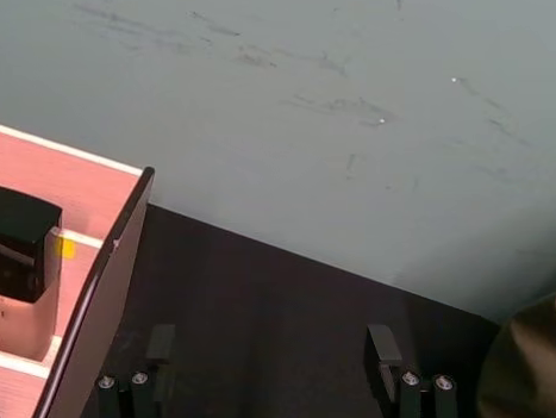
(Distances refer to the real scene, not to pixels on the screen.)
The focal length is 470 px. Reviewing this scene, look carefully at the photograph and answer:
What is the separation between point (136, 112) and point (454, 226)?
318 mm

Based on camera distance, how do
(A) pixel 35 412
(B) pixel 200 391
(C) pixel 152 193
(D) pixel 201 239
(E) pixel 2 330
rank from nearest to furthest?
(A) pixel 35 412, (E) pixel 2 330, (B) pixel 200 391, (D) pixel 201 239, (C) pixel 152 193

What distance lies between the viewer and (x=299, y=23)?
36.2 centimetres

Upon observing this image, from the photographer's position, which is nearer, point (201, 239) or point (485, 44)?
point (485, 44)

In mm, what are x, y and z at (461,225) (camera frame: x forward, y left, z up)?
(458, -174, -16)

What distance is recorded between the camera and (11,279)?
20.1cm

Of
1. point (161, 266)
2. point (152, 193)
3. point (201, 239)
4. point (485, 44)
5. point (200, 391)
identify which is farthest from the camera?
point (152, 193)

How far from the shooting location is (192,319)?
366mm

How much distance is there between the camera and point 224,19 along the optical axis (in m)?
0.365

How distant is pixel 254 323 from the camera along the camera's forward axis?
0.384 metres

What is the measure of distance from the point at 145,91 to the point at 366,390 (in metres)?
0.309

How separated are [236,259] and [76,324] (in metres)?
0.248

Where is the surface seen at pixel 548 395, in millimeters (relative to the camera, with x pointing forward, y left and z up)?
(296, -163, -113)

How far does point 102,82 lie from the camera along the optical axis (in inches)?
15.92

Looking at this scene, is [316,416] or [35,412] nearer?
[35,412]

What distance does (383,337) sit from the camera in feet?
0.517

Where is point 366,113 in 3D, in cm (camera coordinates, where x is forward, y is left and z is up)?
(40.1, -7.4, 8.1)

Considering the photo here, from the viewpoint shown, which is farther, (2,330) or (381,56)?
(381,56)

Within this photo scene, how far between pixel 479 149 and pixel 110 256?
328 millimetres

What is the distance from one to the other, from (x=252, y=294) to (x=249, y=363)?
6.9 cm

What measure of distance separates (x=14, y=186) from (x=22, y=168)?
0.016 m

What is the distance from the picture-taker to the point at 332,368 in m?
0.377

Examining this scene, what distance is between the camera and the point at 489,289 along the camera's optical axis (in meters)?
0.502
